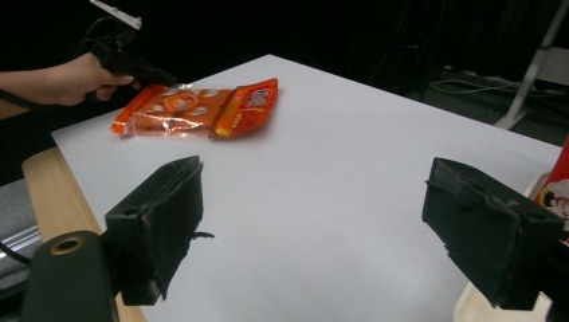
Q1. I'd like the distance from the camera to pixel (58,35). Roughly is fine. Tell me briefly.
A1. The distance between the lens and pixel (58,35) is 0.91 m.

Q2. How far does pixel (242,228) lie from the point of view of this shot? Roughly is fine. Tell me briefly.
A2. The distance between the lens and pixel (242,228) is 0.32 m.

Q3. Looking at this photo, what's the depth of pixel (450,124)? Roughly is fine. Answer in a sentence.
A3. From the viewpoint of this photo, pixel (450,124) is 0.45 m away.

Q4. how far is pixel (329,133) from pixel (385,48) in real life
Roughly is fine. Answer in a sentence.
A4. Measured in 3D, the distance from pixel (385,48) to pixel (329,133) is 1.29 m.

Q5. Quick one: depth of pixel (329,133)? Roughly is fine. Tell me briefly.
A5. The camera's distance to pixel (329,133) comes out to 0.45 m.

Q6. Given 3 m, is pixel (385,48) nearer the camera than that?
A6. Yes

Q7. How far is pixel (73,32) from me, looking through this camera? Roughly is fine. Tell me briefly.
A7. The depth of pixel (73,32) is 0.93 m.

